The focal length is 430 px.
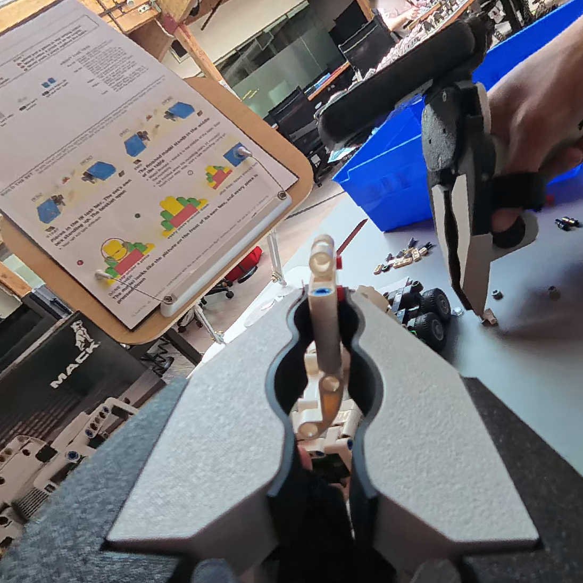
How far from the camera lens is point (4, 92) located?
624 mm

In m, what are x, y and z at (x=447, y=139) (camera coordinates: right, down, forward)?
(0.109, -0.101, 0.299)

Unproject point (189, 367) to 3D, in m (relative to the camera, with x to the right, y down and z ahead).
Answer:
(-0.767, 0.615, 3.340)

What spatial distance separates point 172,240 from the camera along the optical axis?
54.6 centimetres

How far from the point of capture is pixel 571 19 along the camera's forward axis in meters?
0.48

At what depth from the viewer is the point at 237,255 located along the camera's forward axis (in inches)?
21.36

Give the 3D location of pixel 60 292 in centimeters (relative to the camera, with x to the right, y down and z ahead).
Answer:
(-26.0, 0.7, 52.1)

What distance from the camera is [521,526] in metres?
0.06

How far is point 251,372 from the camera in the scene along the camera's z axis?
98 mm

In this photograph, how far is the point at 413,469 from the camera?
7.0 cm

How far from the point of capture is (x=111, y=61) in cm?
64.7

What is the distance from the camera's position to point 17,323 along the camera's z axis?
3.949ft
